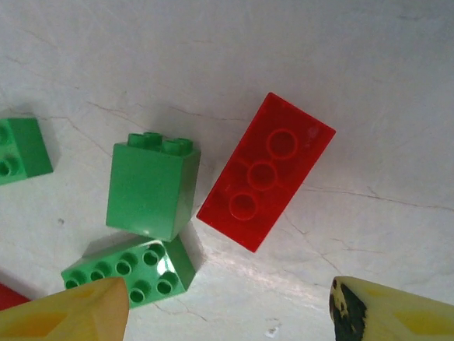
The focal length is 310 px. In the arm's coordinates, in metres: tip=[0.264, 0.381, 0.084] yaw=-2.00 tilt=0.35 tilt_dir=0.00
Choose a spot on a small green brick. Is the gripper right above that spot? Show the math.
Small green brick: at (153, 169)
Where the gripper would land: (243, 240)
Offset right in the picture ~ -0.037 m
Offset up in the picture ~ 0.034 m
Picture right, in the arm's axes = (cos(yaw), sin(yaw)) = (cos(-2.00), sin(-2.00)) = (-0.416, -0.909)
Picture up, in the arm's axes = (-sin(yaw), cos(yaw)) = (0.909, -0.416)
Move = offset right * picture right + offset up * picture up = -0.037 * (-0.416, -0.909) + 0.034 * (0.909, -0.416) = (0.046, 0.019) m
New position = tip + move = (0.264, 0.381) + (0.046, 0.019) = (0.310, 0.400) m
Length of the move = sqrt(0.046**2 + 0.019**2) = 0.050 m
Lined up (within 0.02 m)? 0.050 >= 0.02, so no
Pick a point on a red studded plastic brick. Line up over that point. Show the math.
Red studded plastic brick: at (284, 141)
Where the gripper would land: (243, 240)
Offset right in the picture ~ 0.018 m
Offset up in the picture ~ 0.045 m
Picture right, in the arm's axes = (cos(yaw), sin(yaw)) = (cos(-2.00), sin(-2.00)) = (-0.416, -0.909)
Picture up, in the arm's axes = (-sin(yaw), cos(yaw)) = (0.909, -0.416)
Move = offset right * picture right + offset up * picture up = 0.018 * (-0.416, -0.909) + 0.045 * (0.909, -0.416) = (0.033, -0.035) m
New position = tip + move = (0.264, 0.381) + (0.033, -0.035) = (0.297, 0.346) m
Length of the move = sqrt(0.033**2 + (-0.035)**2) = 0.048 m
Lined up already (within 0.02 m)? 0.048 >= 0.02, so no
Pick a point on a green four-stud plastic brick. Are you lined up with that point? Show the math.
Green four-stud plastic brick: at (12, 149)
Where the gripper would land: (243, 240)
Offset right in the picture ~ -0.117 m
Offset up in the picture ~ 0.042 m
Picture right, in the arm's axes = (cos(yaw), sin(yaw)) = (cos(-2.00), sin(-2.00)) = (-0.416, -0.909)
Picture up, in the arm's axes = (-sin(yaw), cos(yaw)) = (0.909, -0.416)
Move = offset right * picture right + offset up * picture up = -0.117 * (-0.416, -0.909) + 0.042 * (0.909, -0.416) = (0.087, 0.089) m
New position = tip + move = (0.264, 0.381) + (0.087, 0.089) = (0.351, 0.470) m
Length of the move = sqrt(0.087**2 + 0.089**2) = 0.124 m
Lined up (within 0.02 m)? 0.124 >= 0.02, so no
